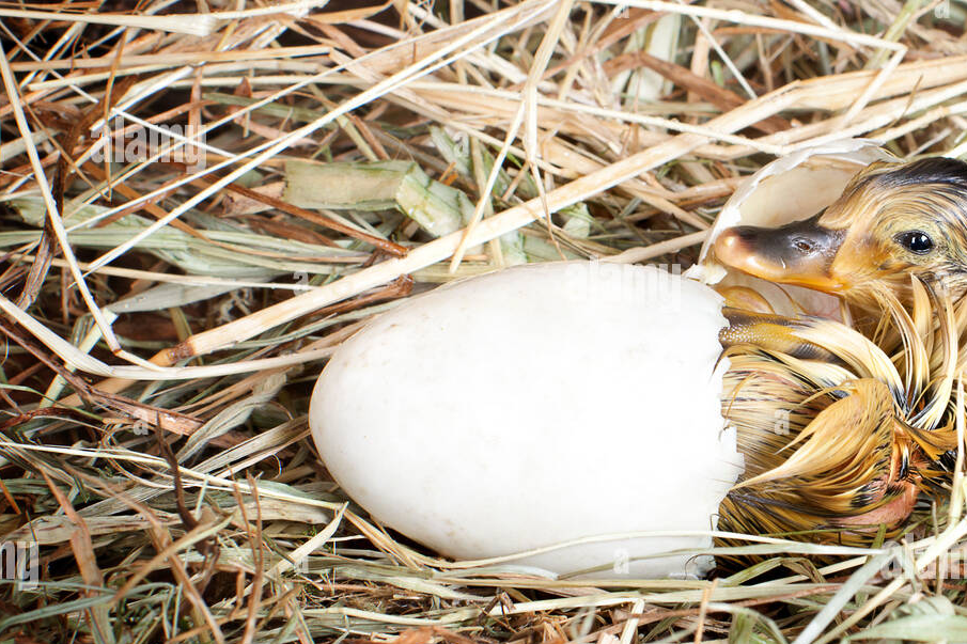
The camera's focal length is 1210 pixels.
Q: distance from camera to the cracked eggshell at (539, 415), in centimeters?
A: 16.4 cm
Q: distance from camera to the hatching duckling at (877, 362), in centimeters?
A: 17.3 cm
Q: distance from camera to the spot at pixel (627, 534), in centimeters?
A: 16.5 cm
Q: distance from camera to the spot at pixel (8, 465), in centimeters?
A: 18.4 cm
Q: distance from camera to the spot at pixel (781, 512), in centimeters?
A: 17.2 cm
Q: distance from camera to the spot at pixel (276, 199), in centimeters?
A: 20.5 cm
